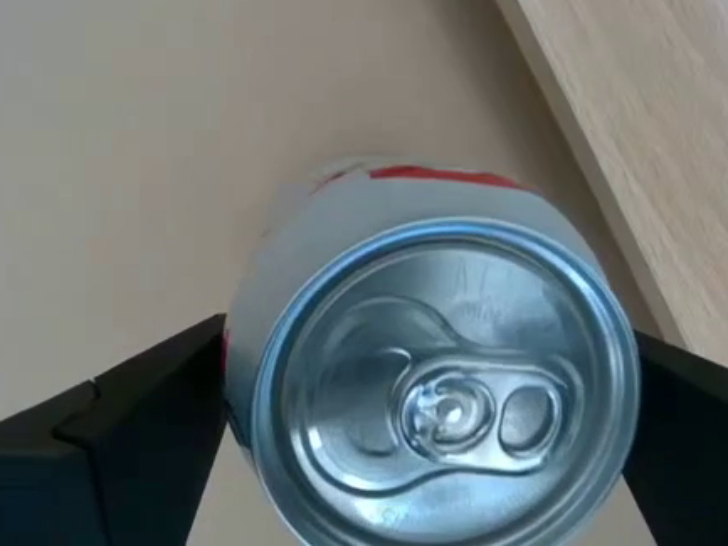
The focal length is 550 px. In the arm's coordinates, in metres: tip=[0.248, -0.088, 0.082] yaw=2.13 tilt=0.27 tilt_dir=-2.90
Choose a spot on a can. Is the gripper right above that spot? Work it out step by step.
Can: at (431, 382)
Where the gripper would land: (416, 340)
Gap right in the image ≈ -0.003 m
Gap up in the image ≈ 0.002 m
Image right, in the arm's axes = (cos(yaw), sin(yaw)) = (cos(2.13), sin(2.13)) = (-0.531, 0.848)
Image up, in the arm's axes = (-sin(yaw), cos(yaw)) = (-0.848, -0.531)
Move = gap right × image right + gap up × image up = -0.003 × (-0.531, 0.848) + 0.002 × (-0.848, -0.531) = (0.000, -0.004) m
Target = tip + move = (0.248, -0.088) + (0.000, -0.004) = (0.248, -0.092) m
Distance to move = √(0.000² + (-0.004)²) = 0.004 m
Lined up (within 0.02 m)? 0.004 < 0.02, so yes
